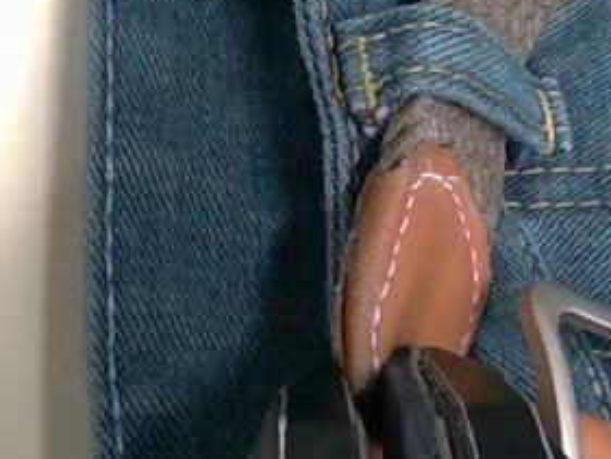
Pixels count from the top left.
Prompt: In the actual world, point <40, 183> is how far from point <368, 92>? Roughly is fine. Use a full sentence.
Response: In the real scene, point <40, 183> and point <368, 92> are separated by 54 mm, point to point.

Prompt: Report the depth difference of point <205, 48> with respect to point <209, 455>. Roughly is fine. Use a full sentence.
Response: Relative to the camera, point <205, 48> is deeper than point <209, 455> by 25 mm.

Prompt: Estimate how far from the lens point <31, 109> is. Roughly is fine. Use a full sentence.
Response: Point <31, 109> appears at a camera distance of 130 mm.

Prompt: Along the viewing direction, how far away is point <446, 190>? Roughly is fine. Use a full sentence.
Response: The camera is separated from point <446, 190> by 99 mm.

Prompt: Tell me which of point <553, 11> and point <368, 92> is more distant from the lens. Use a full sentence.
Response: From the camera's viewpoint, the farther of point <553, 11> and point <368, 92> is point <553, 11>.

